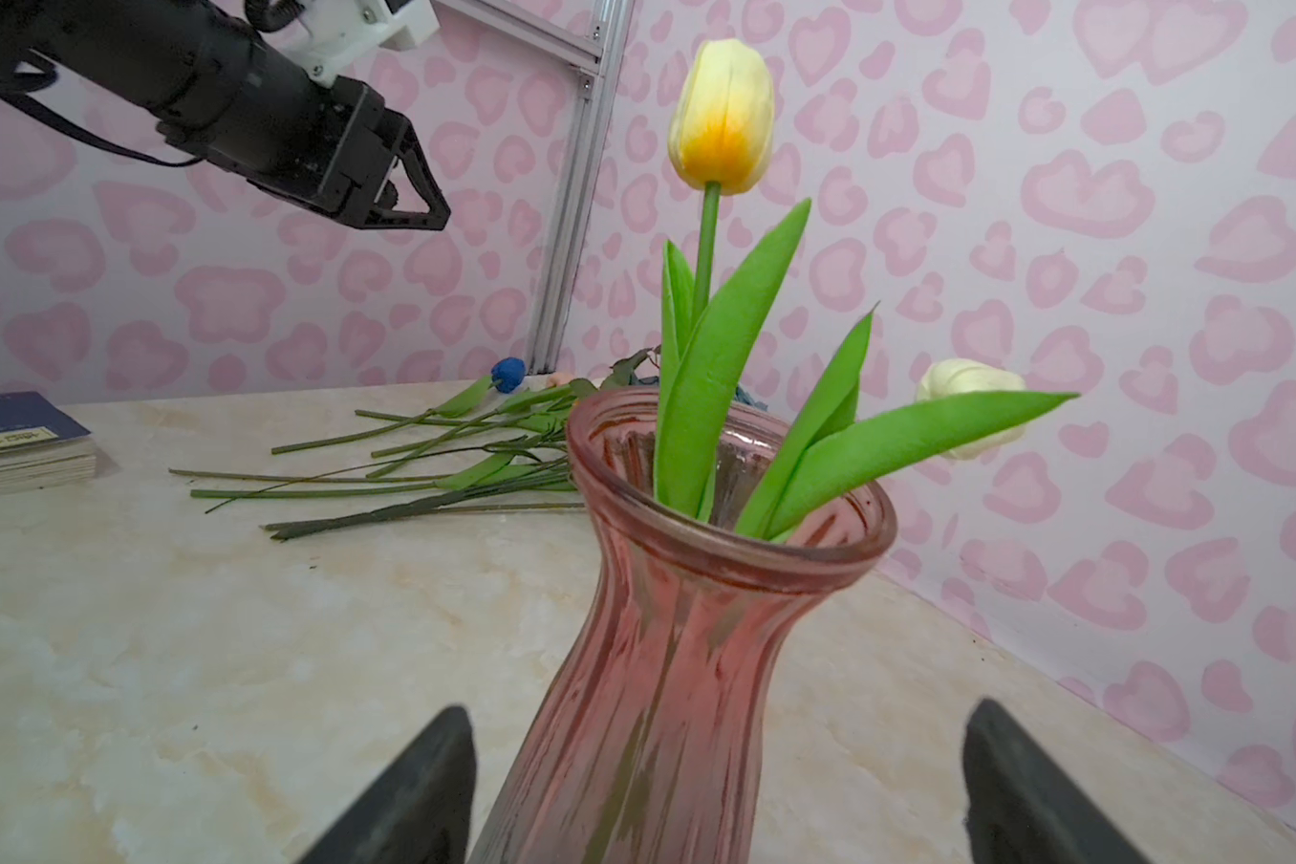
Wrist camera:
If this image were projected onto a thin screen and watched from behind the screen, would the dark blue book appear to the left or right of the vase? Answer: right
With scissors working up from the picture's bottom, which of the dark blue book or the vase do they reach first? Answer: the vase
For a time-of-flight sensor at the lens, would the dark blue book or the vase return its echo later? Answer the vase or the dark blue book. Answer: the dark blue book
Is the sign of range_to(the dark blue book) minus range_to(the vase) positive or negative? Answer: positive
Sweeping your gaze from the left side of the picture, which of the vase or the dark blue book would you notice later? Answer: the vase
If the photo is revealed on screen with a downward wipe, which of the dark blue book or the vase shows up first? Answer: the dark blue book
